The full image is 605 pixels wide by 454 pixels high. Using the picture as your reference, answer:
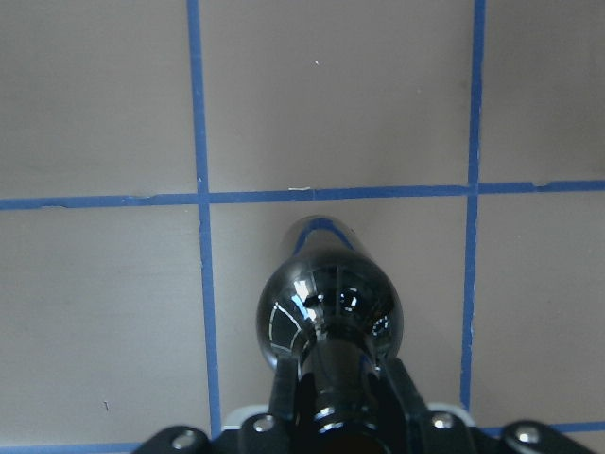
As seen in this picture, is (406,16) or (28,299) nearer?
(406,16)

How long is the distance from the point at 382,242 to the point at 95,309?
27.1cm

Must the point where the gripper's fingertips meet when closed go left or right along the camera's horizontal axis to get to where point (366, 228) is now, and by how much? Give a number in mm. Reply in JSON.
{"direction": "right", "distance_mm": 42}

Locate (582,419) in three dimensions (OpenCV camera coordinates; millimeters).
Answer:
(272, 190, 428)

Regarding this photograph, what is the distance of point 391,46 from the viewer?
37.5 centimetres

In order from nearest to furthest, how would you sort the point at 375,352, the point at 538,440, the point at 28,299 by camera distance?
the point at 538,440
the point at 375,352
the point at 28,299

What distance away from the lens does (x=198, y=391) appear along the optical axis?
41.6 centimetres

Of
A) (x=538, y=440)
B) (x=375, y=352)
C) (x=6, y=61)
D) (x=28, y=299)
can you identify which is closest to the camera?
(x=538, y=440)

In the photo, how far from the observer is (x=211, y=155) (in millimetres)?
385

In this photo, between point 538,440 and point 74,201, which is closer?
point 538,440

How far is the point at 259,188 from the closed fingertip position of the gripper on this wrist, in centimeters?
25.3

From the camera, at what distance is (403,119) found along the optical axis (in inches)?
15.10

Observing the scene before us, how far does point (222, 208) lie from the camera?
0.392 meters

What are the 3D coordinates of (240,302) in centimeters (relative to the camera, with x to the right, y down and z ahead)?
(-6.1, 7.0, 40.4)

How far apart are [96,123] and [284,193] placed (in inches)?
6.81

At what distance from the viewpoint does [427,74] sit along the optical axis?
1.242 feet

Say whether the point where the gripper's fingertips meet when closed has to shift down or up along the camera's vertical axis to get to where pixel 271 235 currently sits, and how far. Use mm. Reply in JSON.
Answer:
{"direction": "up", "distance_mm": 51}

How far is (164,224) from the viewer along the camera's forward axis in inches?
15.46

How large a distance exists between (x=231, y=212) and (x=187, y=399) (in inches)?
7.30

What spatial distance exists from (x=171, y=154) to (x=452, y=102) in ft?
0.820

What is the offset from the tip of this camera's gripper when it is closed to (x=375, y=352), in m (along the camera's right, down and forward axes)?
(0.019, -0.003, 0.032)

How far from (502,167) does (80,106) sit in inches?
14.72

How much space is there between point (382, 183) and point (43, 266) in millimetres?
315

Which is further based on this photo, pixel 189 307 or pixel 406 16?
pixel 189 307

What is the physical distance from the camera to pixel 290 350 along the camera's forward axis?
199 mm

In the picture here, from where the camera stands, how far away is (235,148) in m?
0.384

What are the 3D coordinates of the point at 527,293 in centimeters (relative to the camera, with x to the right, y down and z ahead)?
(20.7, 6.3, 40.9)
